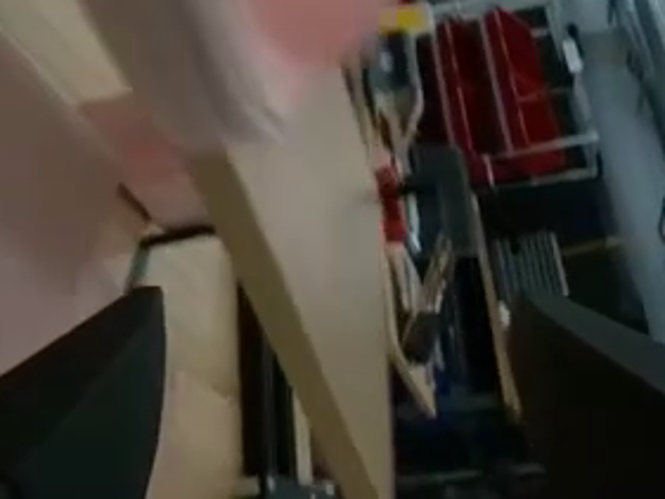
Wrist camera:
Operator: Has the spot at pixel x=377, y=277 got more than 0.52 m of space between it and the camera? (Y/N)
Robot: N.
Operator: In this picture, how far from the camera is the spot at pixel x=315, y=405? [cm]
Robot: 25.7 cm.
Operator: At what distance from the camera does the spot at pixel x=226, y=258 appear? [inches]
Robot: 24.6 in.
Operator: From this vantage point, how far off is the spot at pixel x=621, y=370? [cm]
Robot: 8.1 cm.
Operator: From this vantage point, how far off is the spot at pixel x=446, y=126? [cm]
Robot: 436.5 cm.
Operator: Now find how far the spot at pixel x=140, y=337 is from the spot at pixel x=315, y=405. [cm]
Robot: 17.4 cm.
